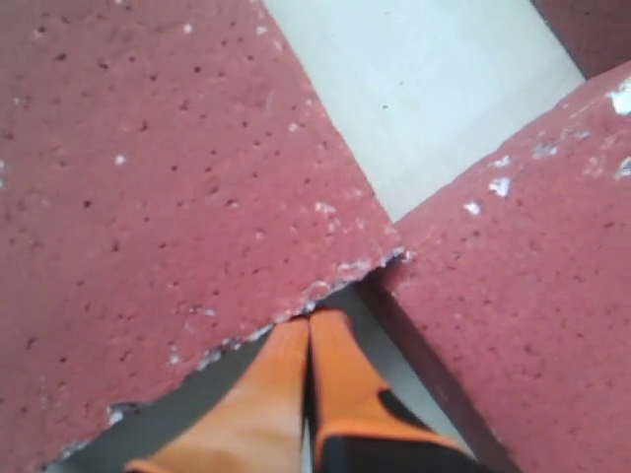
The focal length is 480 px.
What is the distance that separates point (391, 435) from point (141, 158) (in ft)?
0.287

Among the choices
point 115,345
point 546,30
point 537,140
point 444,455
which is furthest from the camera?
point 546,30

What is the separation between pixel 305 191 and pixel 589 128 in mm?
80

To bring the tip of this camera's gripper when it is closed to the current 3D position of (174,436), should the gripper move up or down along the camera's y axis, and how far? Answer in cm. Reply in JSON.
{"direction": "down", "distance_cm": 3.9}

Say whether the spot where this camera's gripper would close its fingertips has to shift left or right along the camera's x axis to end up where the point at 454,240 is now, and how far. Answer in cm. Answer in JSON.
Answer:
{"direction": "right", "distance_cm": 3.6}

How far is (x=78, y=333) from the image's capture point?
11.6 cm

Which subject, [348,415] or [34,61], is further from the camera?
[34,61]

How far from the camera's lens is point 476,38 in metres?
0.182

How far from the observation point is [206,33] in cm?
12.4

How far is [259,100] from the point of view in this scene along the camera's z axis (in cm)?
12.4

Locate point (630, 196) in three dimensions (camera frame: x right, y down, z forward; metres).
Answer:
(0.086, -0.005, 0.133)

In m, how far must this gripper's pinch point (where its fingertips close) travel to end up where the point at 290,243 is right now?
0.025

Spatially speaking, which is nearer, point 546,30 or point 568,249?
point 568,249

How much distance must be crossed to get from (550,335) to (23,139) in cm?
14.0

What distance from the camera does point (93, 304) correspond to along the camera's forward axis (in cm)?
11.7

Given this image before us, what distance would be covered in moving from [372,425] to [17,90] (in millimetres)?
111

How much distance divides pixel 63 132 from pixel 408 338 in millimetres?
107

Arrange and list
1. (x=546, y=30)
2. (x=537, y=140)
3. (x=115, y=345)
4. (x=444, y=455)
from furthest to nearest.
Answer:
(x=546, y=30), (x=537, y=140), (x=115, y=345), (x=444, y=455)

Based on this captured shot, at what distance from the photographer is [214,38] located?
0.408 ft

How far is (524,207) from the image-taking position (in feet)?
0.422

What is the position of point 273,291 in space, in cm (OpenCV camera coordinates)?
(-1.0, 1.9, 12.0)

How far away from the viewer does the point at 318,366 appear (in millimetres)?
90

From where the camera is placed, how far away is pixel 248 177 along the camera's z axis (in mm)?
123

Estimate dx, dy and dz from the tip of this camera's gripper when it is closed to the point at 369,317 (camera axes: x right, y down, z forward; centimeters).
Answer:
(1.9, 0.4, 4.9)

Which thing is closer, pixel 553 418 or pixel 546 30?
pixel 553 418

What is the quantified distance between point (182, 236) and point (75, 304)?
1.15 inches

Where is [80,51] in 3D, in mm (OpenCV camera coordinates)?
(-58, -40, 121)
